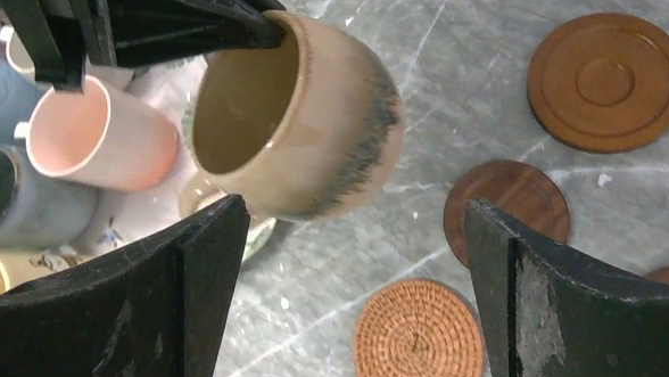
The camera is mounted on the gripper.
Sweeping the tan cup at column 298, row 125 closer to the pale pink ceramic mug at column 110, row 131: fingers go on which side of the tan cup, left or right, in the camera view?

right

In image pixels, stepping by dx = x of the tan cup minus x of the pale pink ceramic mug moves you which way, right or left?

right

Applying a synthetic depth-of-field filter focused right near the lens, which would lose less detail, the tan cup or the pale pink ceramic mug?

the tan cup

If the image is split into two equal columns numbered 0 and 1 from the right, which holds the dark brown coaster at column 609, row 74, column 0 or column 1?

column 0

Considering only the tan cup and the pale pink ceramic mug, is the tan cup in the foreground or the background?

the foreground

